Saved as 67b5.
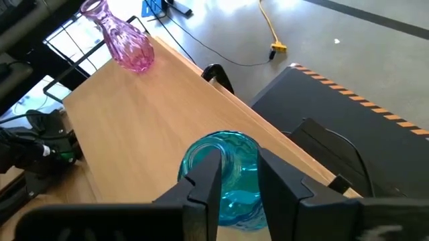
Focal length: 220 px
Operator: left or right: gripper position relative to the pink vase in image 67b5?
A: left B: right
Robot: B: right
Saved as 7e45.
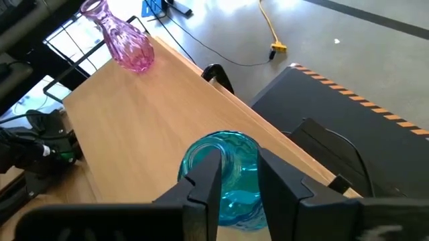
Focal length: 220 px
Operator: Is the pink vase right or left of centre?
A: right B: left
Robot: B: left
